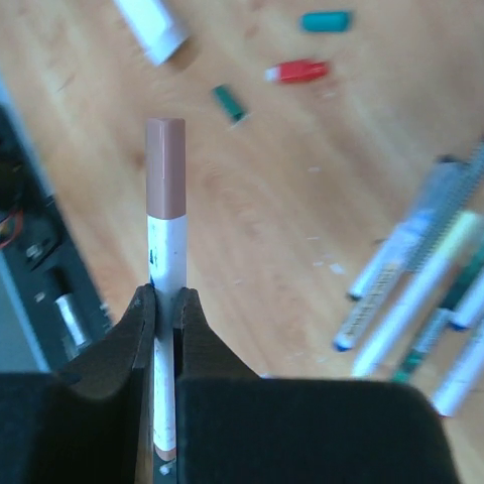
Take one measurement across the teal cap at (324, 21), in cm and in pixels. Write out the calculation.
Real size ~ 3.2 cm
Endpoints: (300, 21), (350, 21)
Size in pixels = 350 - 300 = 50 px
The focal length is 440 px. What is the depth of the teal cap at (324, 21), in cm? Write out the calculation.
Depth = focal length * real size / size in pixels = 440 * 3.2 / 50 = 28.2 cm
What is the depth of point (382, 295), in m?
0.272
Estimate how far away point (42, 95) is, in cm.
47.2
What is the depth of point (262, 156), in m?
0.324
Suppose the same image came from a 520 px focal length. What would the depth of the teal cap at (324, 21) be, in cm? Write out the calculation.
Depth = focal length * real size / size in pixels = 520 * 3.2 / 50 = 33.3 cm
